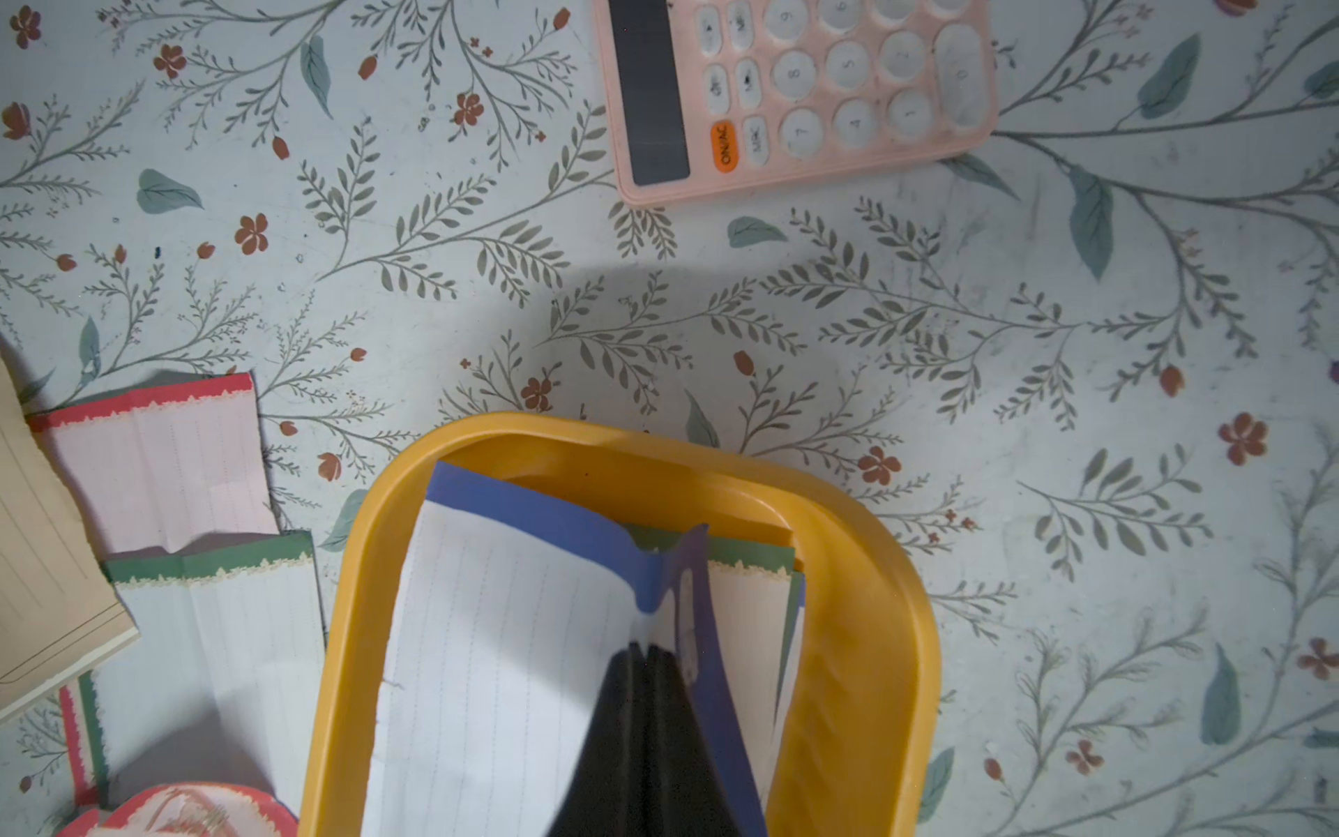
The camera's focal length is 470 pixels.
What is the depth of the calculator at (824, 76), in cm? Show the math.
Actual size ≈ 14.2 cm
Endpoints: (608, 104), (993, 56)
Apparent size = √((993 - 608)² + (104 - 56)²) = 388 px
Depth = focal length × actual size / apparent size = 470 × 14.2 / 388 = 17.2 cm
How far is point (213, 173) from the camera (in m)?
0.207
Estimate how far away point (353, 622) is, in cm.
13.5
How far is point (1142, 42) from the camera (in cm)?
17.4
